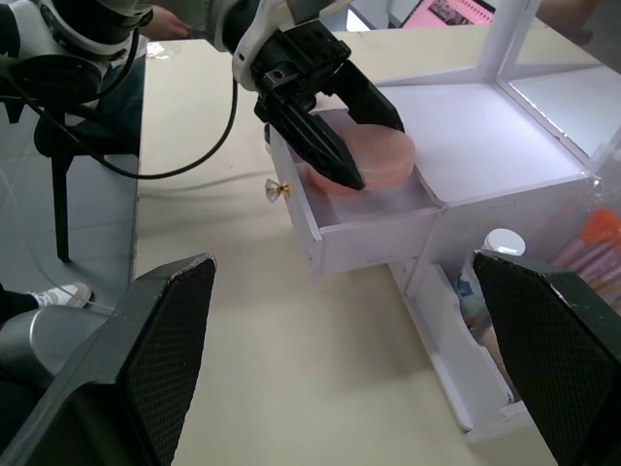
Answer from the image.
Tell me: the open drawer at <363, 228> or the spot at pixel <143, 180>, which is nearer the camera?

The open drawer at <363, 228>, it seems.

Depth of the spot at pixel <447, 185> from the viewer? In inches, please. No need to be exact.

Roughly 10 in from the viewpoint.

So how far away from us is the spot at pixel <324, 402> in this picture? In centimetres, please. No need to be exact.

Looks like 28 cm.

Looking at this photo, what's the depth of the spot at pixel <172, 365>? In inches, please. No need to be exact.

I'd estimate 3 in.

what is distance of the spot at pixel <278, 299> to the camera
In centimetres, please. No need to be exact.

It's about 34 cm away.

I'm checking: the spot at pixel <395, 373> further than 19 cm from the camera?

yes

